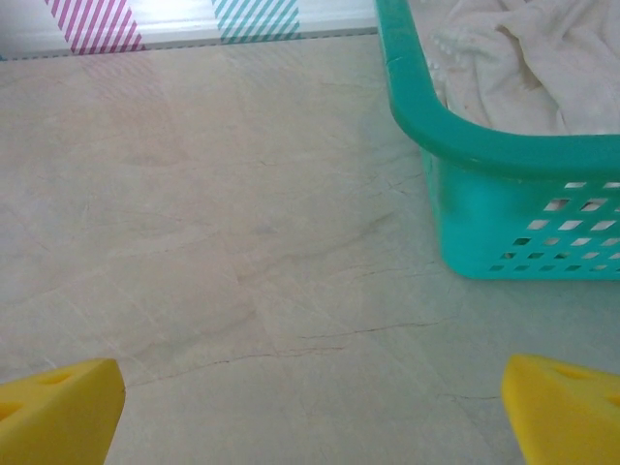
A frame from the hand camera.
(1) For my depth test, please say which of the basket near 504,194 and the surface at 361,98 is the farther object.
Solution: The surface at 361,98
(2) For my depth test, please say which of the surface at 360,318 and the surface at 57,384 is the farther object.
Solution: The surface at 360,318
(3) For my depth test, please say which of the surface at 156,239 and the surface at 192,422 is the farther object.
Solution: The surface at 156,239
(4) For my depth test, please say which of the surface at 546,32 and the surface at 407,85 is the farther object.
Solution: The surface at 546,32
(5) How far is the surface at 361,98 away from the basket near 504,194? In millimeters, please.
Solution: About 204 millimeters
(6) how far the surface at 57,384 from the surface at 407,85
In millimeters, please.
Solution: About 116 millimeters
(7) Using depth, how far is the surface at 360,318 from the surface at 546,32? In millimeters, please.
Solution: About 216 millimeters
